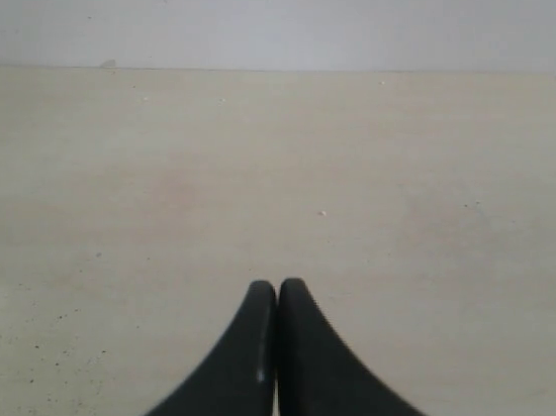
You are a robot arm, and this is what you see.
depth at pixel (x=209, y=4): 0.604 metres.
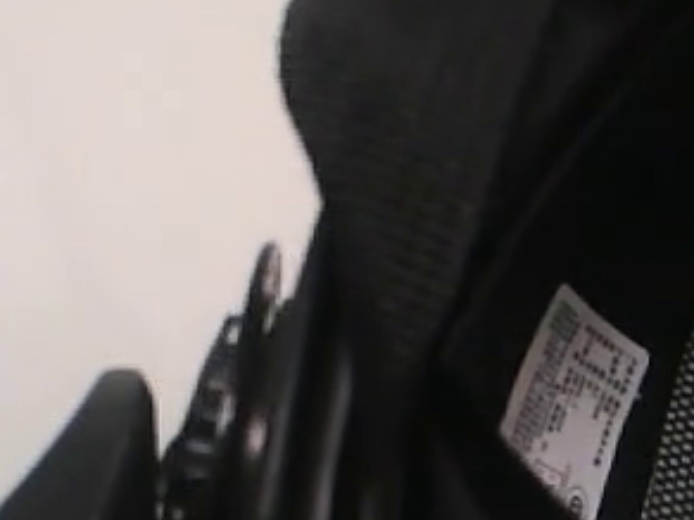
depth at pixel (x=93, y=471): 0.094 metres.
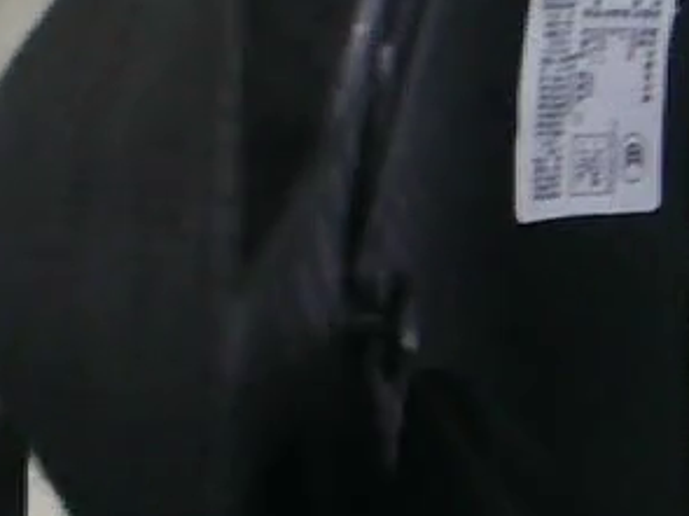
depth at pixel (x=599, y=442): 0.196 metres.
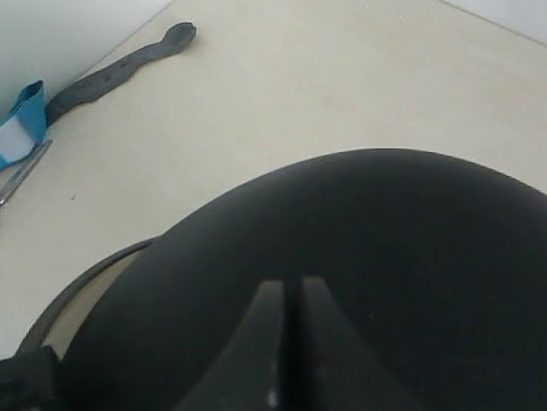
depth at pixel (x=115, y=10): 0.954 metres.
